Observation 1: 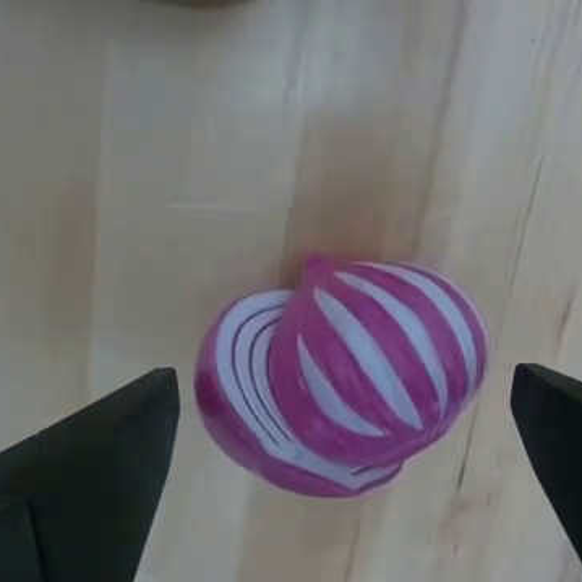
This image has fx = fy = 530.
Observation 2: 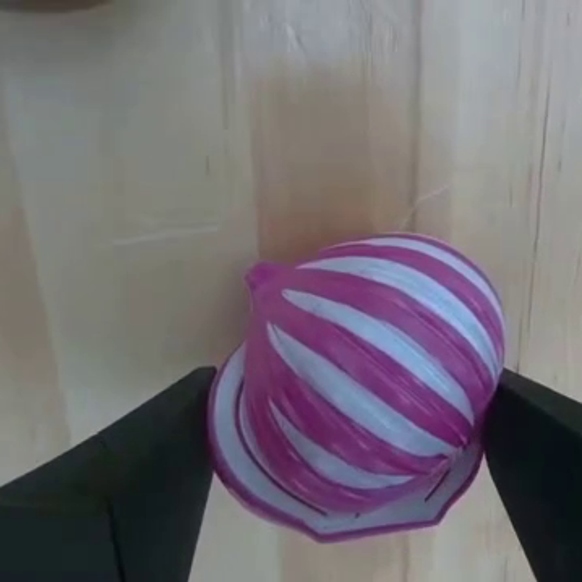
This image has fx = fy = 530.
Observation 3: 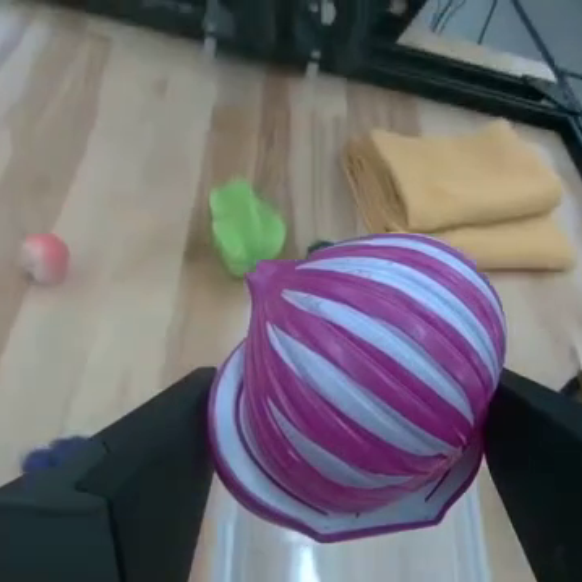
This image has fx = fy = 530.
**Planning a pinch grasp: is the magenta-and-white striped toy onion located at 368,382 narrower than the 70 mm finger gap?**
Yes

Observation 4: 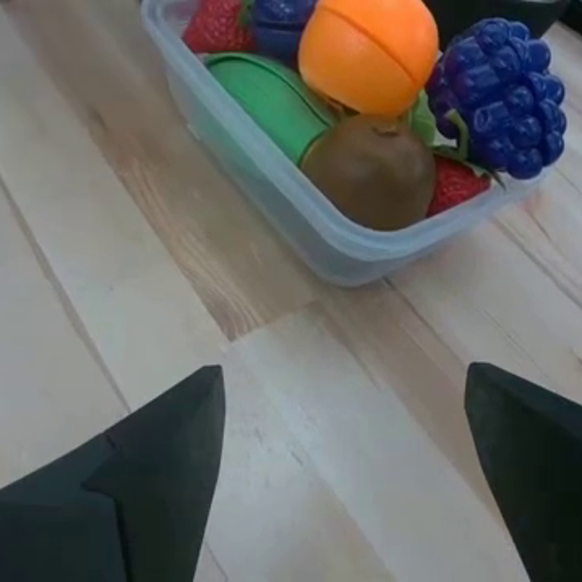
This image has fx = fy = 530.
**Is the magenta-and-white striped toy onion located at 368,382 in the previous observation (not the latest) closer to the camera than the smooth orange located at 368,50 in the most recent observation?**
Yes

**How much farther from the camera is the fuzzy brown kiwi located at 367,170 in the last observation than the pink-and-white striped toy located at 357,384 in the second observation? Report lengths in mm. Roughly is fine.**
106 mm

